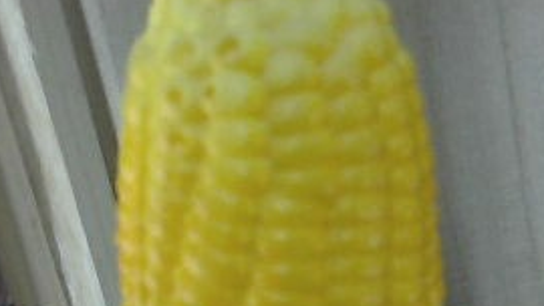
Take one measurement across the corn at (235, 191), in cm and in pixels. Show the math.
Physical size ≈ 4.1 cm
Edge pixels: (119, 200), (433, 178)
Apparent size = √((433 - 119)² + (200 - 178)²) = 315 px
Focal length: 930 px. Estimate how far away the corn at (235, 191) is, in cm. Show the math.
Depth = focal length · physical size / apparent size = 930 · 4.1 / 315 = 12.1 cm
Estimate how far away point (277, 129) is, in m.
0.110
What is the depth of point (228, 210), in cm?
11.3
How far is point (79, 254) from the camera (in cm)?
21.5
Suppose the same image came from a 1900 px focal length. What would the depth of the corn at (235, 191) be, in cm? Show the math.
Depth = focal length · physical size / apparent size = 1900 · 4.1 / 315 = 24.7 cm
